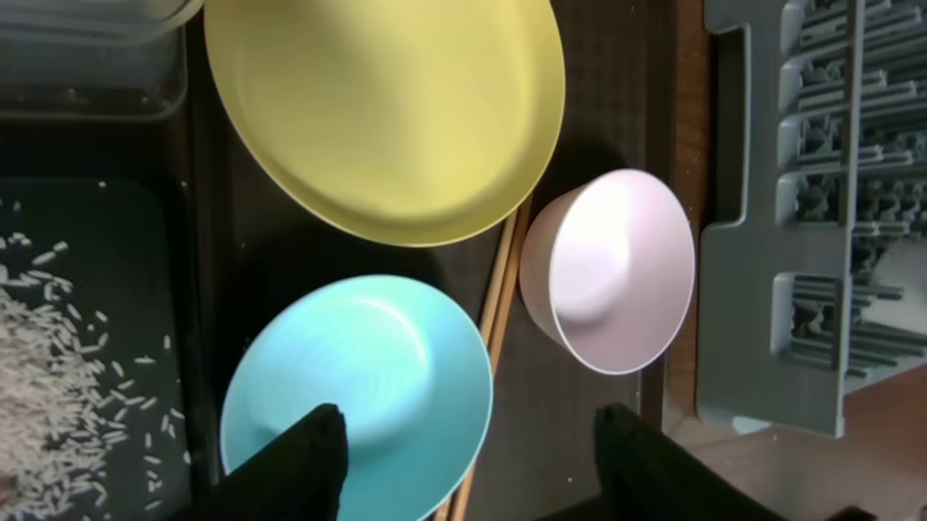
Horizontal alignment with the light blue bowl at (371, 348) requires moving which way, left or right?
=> I'm going with left.
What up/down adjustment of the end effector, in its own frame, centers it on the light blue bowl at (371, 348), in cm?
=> The gripper should go 7.7 cm down.
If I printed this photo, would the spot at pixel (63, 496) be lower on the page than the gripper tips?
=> Yes.
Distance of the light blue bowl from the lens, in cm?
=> 24.6 cm, roughly.
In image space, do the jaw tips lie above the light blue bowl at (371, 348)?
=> No.
